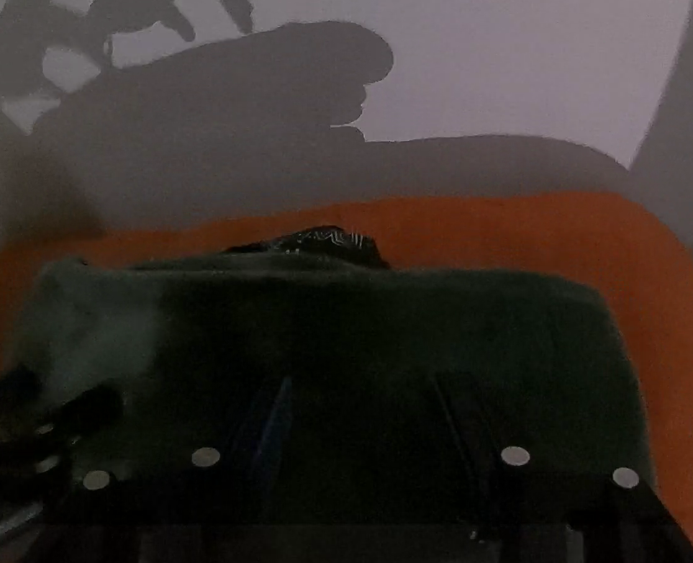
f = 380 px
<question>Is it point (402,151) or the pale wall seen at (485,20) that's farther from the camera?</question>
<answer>Point (402,151) sits farther back.</answer>
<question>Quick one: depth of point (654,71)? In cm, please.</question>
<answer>About 26.6 centimetres.</answer>
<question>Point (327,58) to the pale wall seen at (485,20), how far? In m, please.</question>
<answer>Close to 0.163 metres.</answer>
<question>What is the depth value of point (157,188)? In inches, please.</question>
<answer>The camera is 20.9 inches from point (157,188).</answer>
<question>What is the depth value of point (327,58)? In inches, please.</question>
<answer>I'd say 13.6 inches.</answer>
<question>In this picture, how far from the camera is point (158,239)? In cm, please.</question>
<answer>Maybe 43.5 centimetres.</answer>
